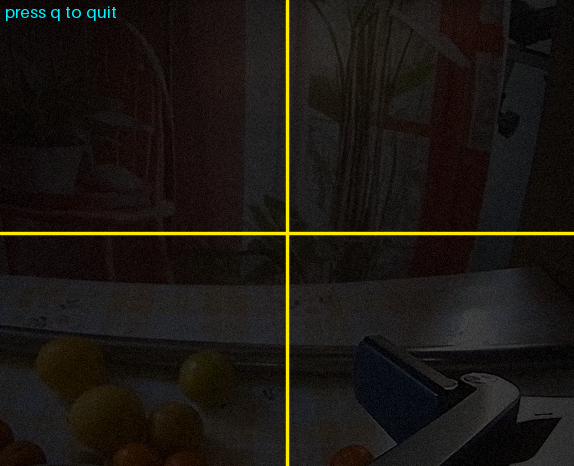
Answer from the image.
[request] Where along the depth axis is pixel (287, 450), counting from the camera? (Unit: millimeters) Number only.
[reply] 460
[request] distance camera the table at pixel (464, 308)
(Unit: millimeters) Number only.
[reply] 658
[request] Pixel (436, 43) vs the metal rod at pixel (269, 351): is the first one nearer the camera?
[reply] no
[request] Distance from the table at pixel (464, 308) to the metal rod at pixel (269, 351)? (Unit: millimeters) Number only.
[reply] 258
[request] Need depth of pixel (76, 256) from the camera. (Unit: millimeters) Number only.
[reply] 963
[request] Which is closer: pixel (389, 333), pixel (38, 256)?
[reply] pixel (389, 333)
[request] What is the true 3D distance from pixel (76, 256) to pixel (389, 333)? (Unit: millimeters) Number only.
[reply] 594
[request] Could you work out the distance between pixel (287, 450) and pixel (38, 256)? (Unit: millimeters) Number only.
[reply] 687
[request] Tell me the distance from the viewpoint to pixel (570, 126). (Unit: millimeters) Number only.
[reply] 667
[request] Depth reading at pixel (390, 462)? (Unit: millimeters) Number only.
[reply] 73
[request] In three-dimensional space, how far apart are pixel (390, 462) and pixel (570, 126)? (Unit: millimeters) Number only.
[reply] 706
